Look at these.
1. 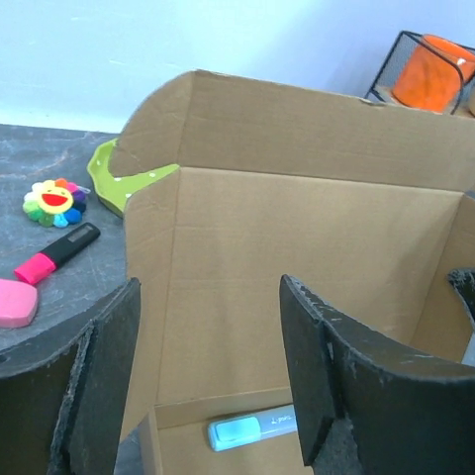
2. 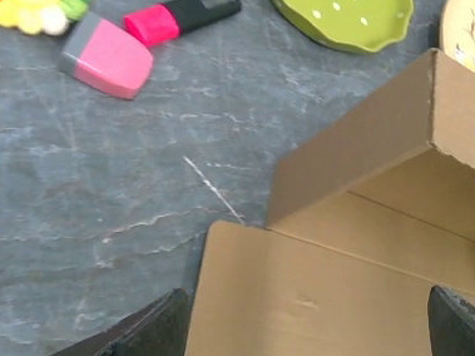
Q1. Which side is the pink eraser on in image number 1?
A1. left

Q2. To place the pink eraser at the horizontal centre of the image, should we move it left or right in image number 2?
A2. right

